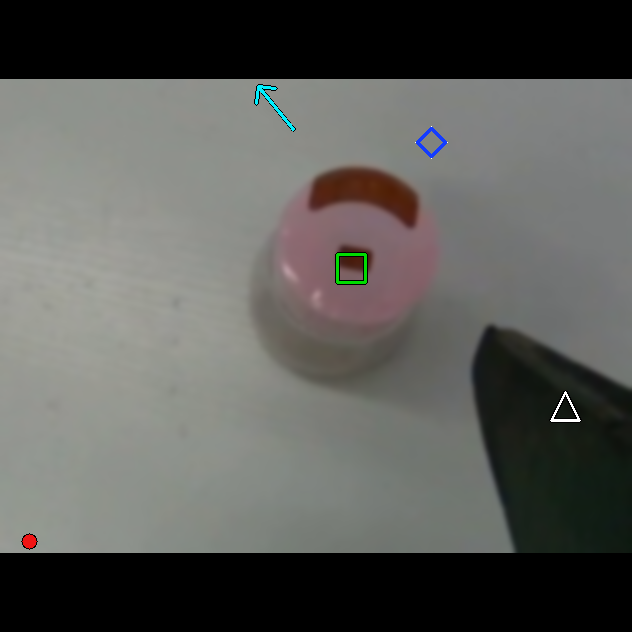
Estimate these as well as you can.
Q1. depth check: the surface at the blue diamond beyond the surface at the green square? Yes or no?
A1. Yes

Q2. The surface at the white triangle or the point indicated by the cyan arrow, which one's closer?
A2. The surface at the white triangle

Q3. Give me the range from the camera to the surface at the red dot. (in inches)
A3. Roughly 12.8 in

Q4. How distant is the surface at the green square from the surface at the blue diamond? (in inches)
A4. Roughly 5.4 in

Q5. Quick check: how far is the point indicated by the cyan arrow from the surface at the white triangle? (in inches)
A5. Roughly 10.7 in

